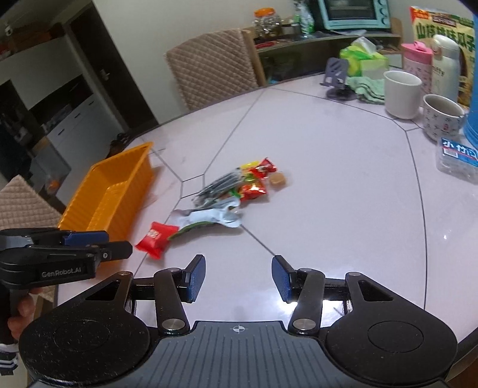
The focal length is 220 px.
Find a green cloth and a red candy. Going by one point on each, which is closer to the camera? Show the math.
Green cloth: pixel (370, 90), depth ~ 39.1 cm
Red candy: pixel (155, 241), depth ~ 30.0 cm
Compare the depths: 30.0 < 39.1
Answer: red candy
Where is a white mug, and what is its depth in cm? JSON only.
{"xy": [402, 87], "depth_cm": 28.3}
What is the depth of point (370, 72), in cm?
43.7
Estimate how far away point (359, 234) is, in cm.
24.0
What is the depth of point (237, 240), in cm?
29.3
